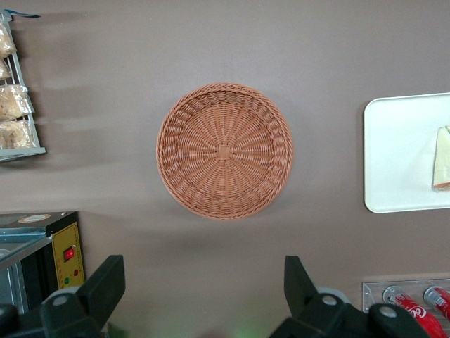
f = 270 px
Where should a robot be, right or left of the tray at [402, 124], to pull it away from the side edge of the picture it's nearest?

left

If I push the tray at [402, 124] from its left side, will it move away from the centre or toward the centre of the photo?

away from the centre

